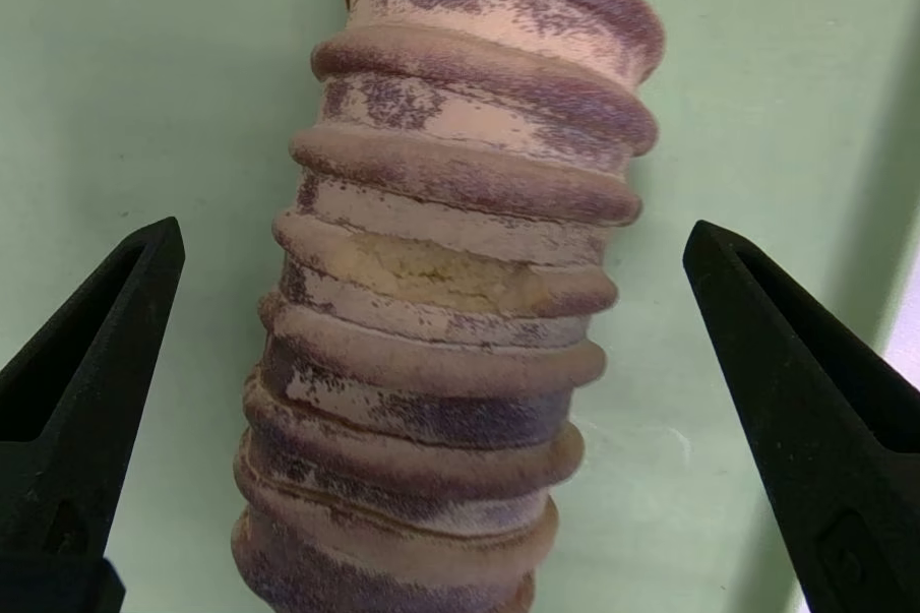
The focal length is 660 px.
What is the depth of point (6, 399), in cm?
7.9
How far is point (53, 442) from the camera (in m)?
0.072
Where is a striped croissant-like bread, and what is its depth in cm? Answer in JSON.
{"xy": [475, 138], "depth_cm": 10.4}
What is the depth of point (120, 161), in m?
0.151
